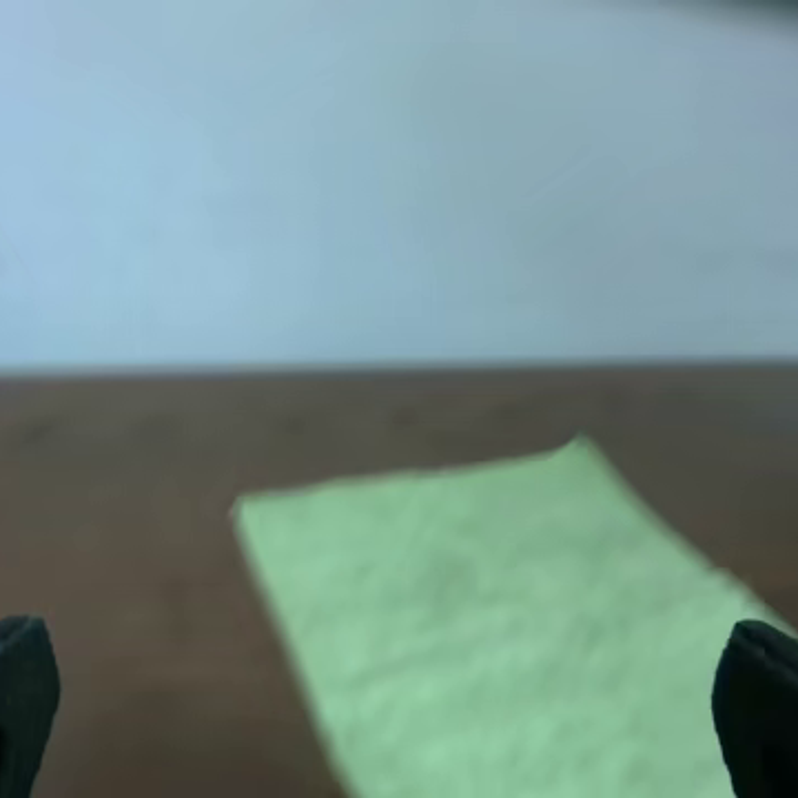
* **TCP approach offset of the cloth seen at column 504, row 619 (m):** 0.260
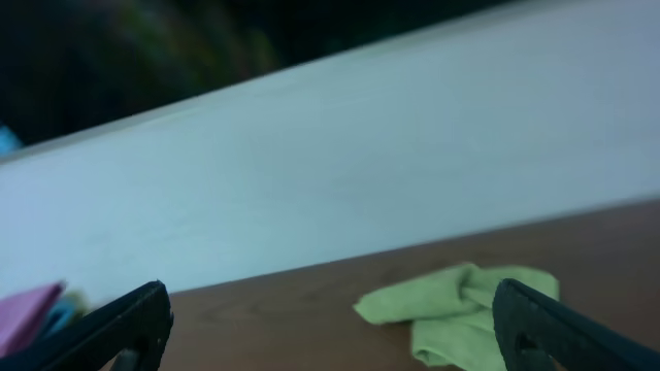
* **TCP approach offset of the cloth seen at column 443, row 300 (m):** 0.270
